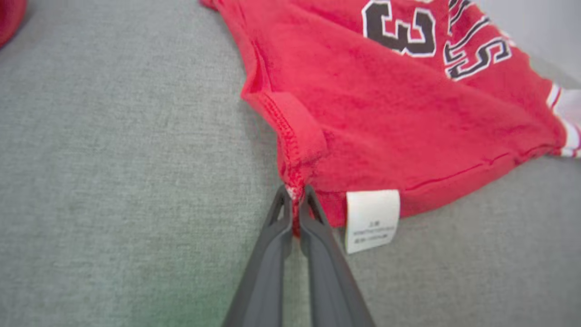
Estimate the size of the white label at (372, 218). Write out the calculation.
Physical span ≈ 2.8 cm
Opposite edges: (372, 190), (372, 247)
Span in the image = 247 − 190 = 57 px
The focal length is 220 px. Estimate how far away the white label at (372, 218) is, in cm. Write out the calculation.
Distance from the camera = focal length × physical span ÷ span in the image = 220 × 2.8 ÷ 57 = 10.8 cm
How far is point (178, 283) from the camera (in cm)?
9.1
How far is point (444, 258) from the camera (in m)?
0.115
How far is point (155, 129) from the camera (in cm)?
11.4
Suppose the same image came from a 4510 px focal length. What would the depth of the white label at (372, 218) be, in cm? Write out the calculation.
Distance from the camera = focal length × physical span ÷ span in the image = 4510 × 2.8 ÷ 57 = 221.5 cm
